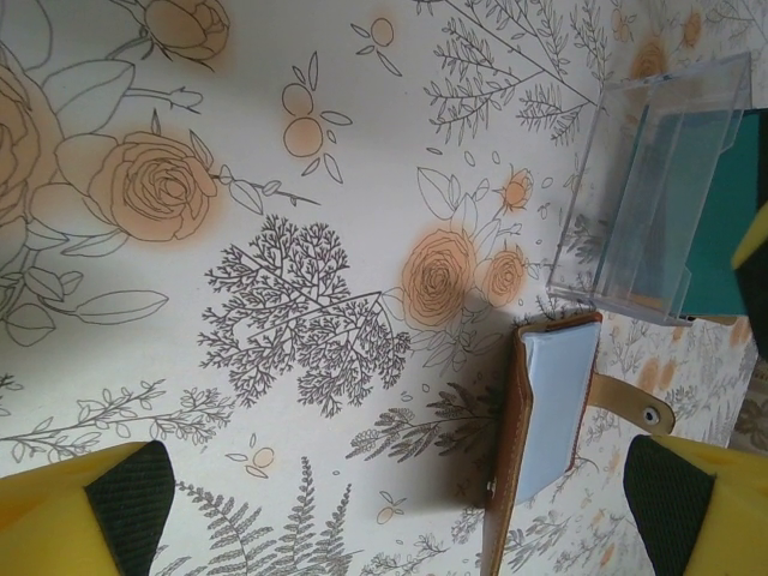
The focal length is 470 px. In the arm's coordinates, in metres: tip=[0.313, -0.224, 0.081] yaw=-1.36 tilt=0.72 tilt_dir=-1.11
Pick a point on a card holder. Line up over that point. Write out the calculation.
Card holder: at (546, 408)
Going straight down, the gripper lands at: (255, 357)
Gap right in the image ≈ 0.148 m
Gap up in the image ≈ -0.072 m
Image right, in the arm's axes = (cos(yaw), sin(yaw)) = (cos(-1.36), sin(-1.36)) = (0.209, -0.978)
Image up, in the arm's axes = (-sin(yaw), cos(yaw)) = (0.978, 0.209)
Move = gap right × image right + gap up × image up = 0.148 × (0.209, -0.978) + (-0.072) × (0.978, 0.209) = (-0.039, -0.160) m
Target = tip + move = (0.313, -0.224) + (-0.039, -0.160) = (0.274, -0.384) m
Length of the move = √((-0.039)² + (-0.160)²) = 0.165 m
Lined up already (within 0.02 m)? 0.165 ≥ 0.02, so no
